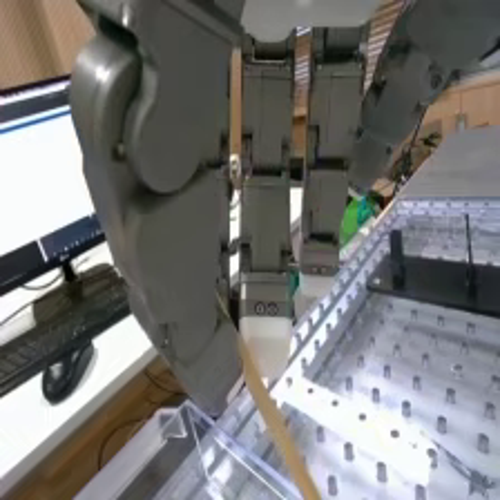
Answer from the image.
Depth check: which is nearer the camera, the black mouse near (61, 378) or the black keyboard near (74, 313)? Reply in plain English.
The black mouse is closer.
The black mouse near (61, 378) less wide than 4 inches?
Yes
